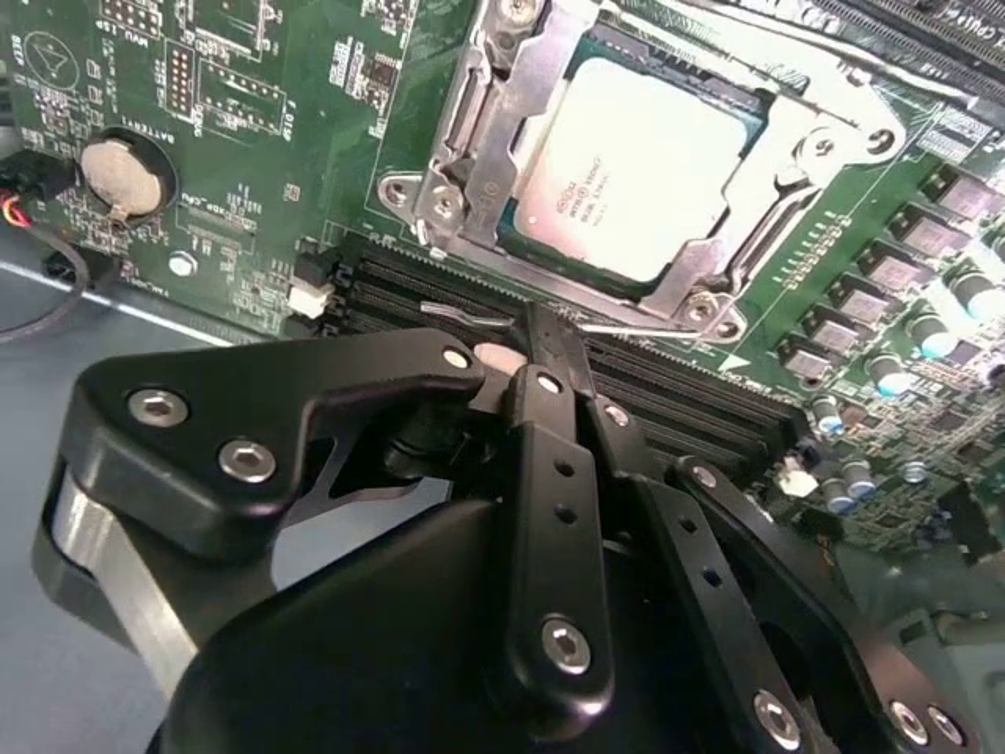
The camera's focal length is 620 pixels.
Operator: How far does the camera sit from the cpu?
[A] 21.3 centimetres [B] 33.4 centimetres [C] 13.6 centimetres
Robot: [C]
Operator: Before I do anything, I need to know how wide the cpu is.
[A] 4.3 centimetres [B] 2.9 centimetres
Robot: [A]
